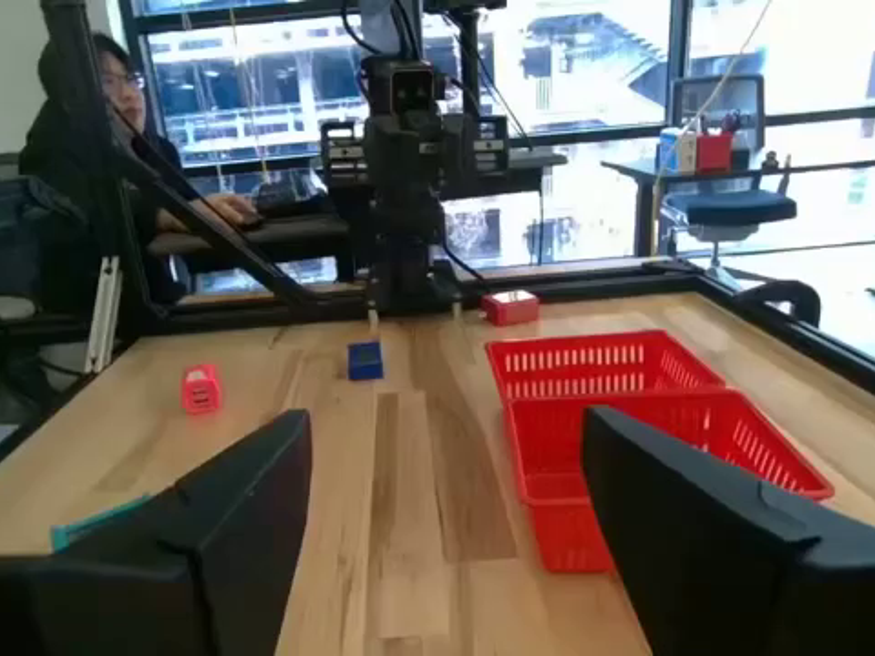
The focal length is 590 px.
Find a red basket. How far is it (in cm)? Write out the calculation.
Position in the image: (591, 365)
Edges: (494, 372), (696, 357)
Apparent size = sqrt((696 - 494)**2 + (372 - 357)**2) = 203 px
Real size ~ 15.8 cm
Depth = focal length * real size / apparent size = 590 * 15.8 / 203 = 45.9 cm
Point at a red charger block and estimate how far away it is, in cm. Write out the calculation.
Position in the image: (201, 385)
Edges: (194, 366), (204, 412)
Apparent size = sqrt((204 - 194)**2 + (412 - 366)**2) = 47 px
Real size ~ 4.4 cm
Depth = focal length * real size / apparent size = 590 * 4.4 / 47 = 55.2 cm
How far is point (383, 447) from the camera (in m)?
0.469
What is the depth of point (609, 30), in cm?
330.7
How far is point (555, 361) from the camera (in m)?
0.507
